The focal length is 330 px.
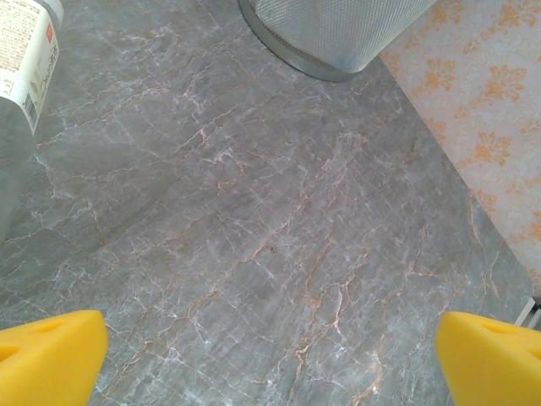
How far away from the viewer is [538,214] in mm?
483

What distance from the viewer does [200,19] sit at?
0.387m

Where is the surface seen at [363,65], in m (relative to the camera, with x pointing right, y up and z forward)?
(0.131, 0.187, 0.448)

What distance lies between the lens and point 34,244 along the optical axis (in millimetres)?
226

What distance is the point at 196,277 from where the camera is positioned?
0.266 m

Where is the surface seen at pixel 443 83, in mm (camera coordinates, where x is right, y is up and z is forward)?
(284, 193, 528)

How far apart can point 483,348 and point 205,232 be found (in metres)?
0.233

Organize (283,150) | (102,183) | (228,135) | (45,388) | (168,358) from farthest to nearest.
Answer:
(283,150) → (228,135) → (102,183) → (168,358) → (45,388)

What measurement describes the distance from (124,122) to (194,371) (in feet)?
0.699

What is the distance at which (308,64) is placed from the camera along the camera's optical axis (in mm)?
418

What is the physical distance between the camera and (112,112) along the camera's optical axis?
29.0 cm

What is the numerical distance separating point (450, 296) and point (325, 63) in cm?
32.4

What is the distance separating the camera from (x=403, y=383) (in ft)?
1.016

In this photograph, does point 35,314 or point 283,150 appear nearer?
point 35,314

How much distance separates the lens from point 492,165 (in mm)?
509

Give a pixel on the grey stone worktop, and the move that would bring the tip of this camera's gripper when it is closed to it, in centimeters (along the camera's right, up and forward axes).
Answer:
(279, 220), offset (1.1, 1.9, 22.9)

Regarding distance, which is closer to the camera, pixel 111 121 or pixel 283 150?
pixel 111 121

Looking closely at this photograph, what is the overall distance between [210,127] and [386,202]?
0.739 ft
